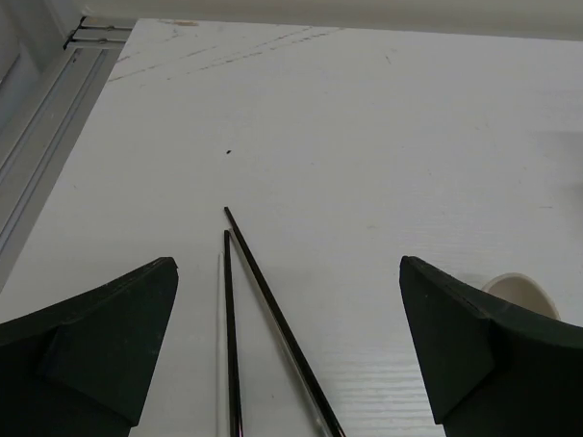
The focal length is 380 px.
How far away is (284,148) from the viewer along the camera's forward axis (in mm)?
330

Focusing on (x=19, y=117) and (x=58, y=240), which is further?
(x=19, y=117)

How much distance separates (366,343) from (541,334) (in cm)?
17.1

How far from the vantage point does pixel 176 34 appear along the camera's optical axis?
435 millimetres

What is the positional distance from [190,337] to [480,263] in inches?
8.12

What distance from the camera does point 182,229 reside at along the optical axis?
27.7 centimetres

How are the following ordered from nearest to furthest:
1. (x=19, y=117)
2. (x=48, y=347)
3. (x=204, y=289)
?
(x=48, y=347), (x=204, y=289), (x=19, y=117)

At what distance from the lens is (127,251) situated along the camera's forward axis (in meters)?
0.265

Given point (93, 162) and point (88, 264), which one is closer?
point (88, 264)

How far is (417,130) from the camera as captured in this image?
351 millimetres

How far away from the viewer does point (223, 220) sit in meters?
0.283

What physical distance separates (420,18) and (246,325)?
45.3 cm

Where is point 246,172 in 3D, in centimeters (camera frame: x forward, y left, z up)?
(31.2, 3.7, 3.8)

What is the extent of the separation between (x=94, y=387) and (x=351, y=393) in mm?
158

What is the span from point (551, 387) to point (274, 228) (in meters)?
0.228

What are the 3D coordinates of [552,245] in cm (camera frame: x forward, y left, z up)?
(27.9, -19.9, -2.1)

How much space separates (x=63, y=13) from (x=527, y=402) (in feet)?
1.983

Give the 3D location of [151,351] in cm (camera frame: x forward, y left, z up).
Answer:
(12.7, 4.7, -4.5)

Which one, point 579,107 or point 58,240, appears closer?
point 58,240

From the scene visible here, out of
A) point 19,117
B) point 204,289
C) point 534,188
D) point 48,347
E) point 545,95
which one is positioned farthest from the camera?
point 545,95

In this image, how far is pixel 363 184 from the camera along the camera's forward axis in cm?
30.9

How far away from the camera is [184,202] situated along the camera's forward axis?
0.291m

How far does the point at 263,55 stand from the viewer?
0.415 meters
